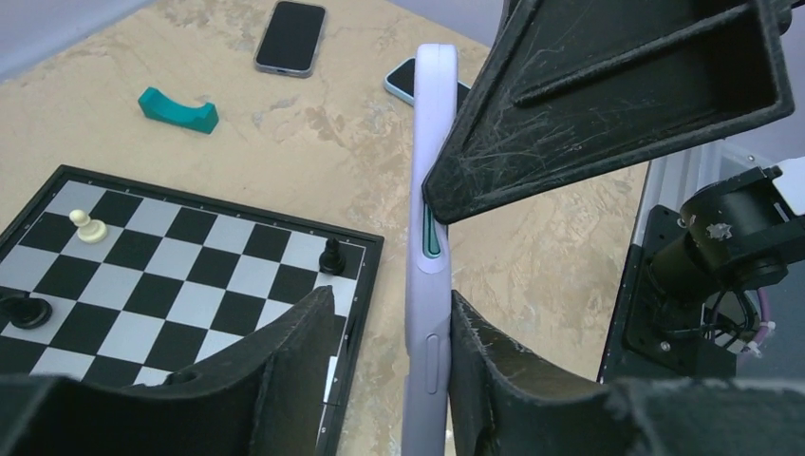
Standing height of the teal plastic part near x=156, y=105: 2.4 cm
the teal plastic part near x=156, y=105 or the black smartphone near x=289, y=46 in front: the teal plastic part
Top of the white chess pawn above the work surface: 5.2 cm
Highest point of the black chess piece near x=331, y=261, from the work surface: 4.6 cm
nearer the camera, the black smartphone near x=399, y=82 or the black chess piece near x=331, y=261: the black chess piece
